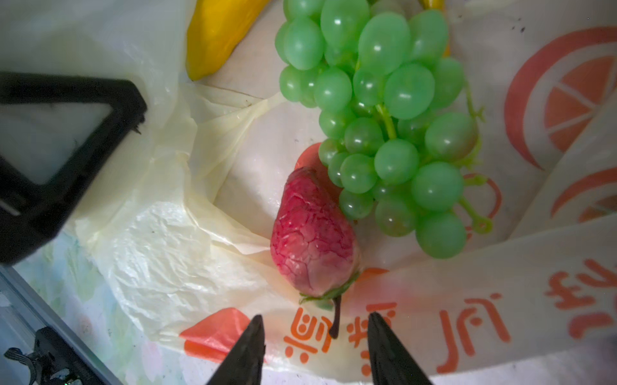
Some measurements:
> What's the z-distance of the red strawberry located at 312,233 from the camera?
About 0.109 m.
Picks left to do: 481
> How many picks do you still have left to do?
I have 481 picks left to do.
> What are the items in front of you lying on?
A printed plastic bag
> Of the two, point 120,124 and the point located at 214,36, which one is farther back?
The point located at 214,36.
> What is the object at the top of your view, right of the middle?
It is a bunch of green grapes, which look artificial.
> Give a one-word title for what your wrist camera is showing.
Fruit
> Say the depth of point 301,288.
About 0.114 m.
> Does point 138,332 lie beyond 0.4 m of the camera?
No.
